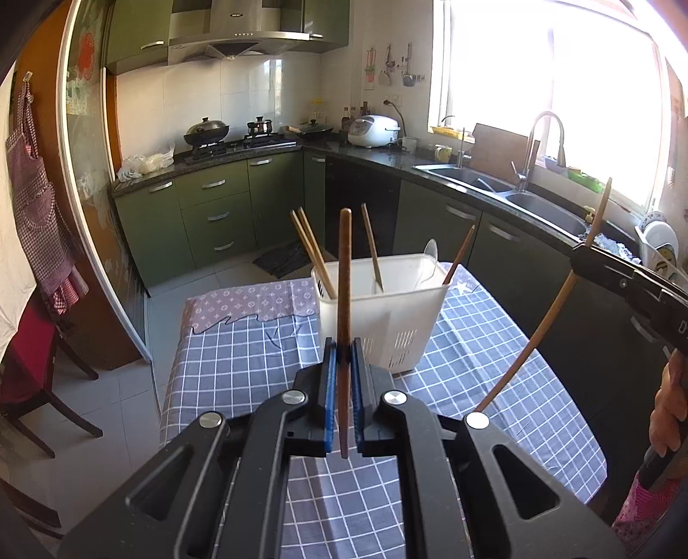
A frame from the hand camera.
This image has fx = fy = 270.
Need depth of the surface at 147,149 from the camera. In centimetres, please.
135.2 centimetres from the camera.
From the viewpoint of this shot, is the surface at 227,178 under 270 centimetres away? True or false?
true
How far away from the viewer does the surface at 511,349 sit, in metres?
Roughly 0.377 metres from the viewpoint.
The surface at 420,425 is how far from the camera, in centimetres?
Close to 6.4 centimetres.
